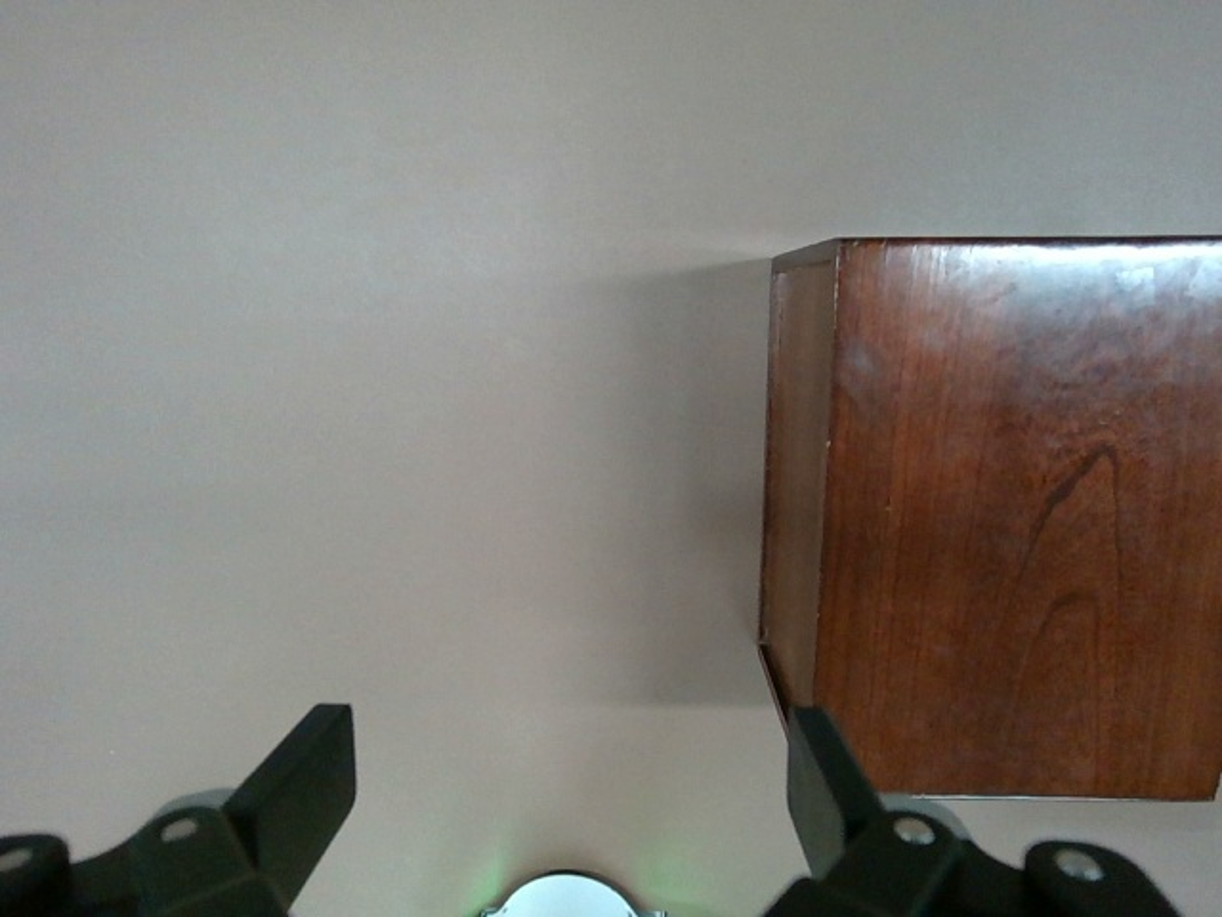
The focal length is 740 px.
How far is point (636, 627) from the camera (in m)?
0.68
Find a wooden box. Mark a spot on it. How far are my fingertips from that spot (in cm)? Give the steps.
Where the fingertips would meet: pixel (570, 746), depth ≈ 16.4 cm
Wooden box: pixel (993, 516), depth ≈ 42.8 cm
Forward = object depth − fingertip depth = 42.8 − 16.4 = 26.4 cm
Right of the fingertips ≈ 22.9 cm
Down from the fingertips ≈ -3.3 cm
Total distance = √(forward² + right² + down²) = √(26.4² + 22.9² + (-3.3)²) = 35.1 cm
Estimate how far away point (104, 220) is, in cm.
61.7
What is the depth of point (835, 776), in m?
0.12
